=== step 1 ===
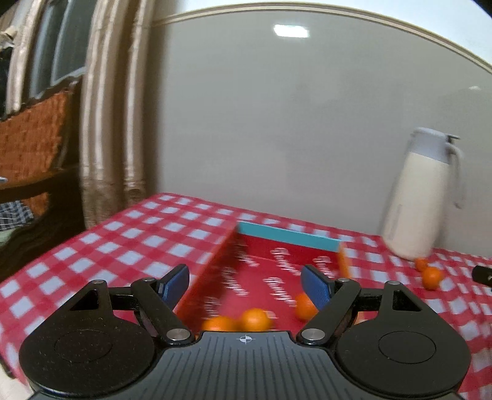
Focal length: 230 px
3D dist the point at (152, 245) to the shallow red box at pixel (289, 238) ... 229 mm
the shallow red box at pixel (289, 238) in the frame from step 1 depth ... 349 mm
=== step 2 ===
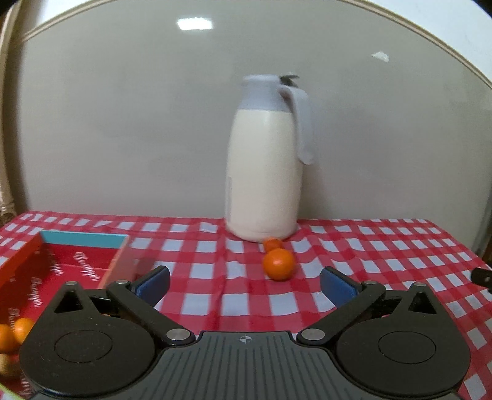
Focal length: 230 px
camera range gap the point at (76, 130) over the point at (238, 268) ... 104 mm
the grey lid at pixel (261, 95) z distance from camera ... 304 mm
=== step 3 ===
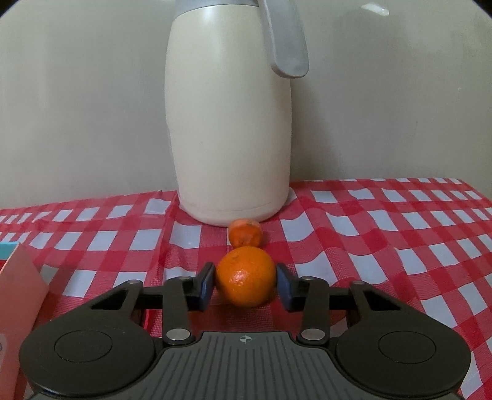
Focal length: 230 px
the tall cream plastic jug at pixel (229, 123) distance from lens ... 179 mm
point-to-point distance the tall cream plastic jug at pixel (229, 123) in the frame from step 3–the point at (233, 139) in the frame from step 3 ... 15 mm
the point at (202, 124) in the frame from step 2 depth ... 438 mm
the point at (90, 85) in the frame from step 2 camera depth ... 380 mm
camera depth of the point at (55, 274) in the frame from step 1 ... 251 mm
